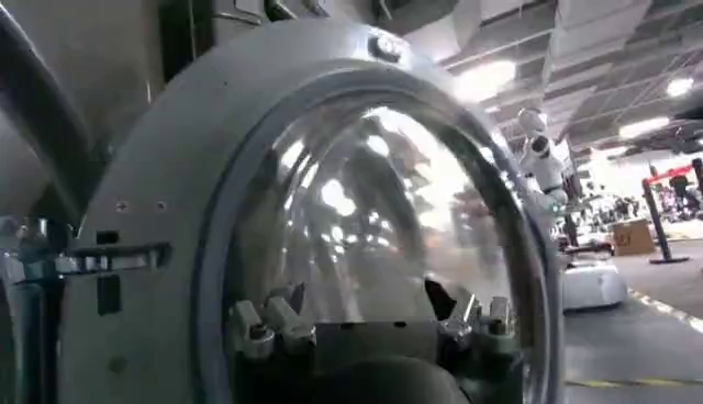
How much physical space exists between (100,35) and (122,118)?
5.9 centimetres

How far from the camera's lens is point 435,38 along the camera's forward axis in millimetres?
5087

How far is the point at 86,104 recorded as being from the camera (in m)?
0.243

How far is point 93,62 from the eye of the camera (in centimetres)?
25.2

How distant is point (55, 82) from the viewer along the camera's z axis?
0.738ft

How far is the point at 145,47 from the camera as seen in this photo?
29.6 cm

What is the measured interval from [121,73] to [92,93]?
34 mm

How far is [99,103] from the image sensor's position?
0.252m

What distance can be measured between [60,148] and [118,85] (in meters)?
0.068

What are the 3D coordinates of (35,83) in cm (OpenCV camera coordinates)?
(-18.9, -7.3, 21.5)

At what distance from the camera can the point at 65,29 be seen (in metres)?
0.237

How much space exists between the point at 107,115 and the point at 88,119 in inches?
0.60

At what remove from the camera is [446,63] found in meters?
6.147

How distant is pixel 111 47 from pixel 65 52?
0.123 feet

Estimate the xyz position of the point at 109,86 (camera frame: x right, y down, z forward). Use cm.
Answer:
(-17.7, -8.8, 26.1)

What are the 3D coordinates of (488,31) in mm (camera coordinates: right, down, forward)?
(2154, -2784, 5717)

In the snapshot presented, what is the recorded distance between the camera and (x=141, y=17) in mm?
297
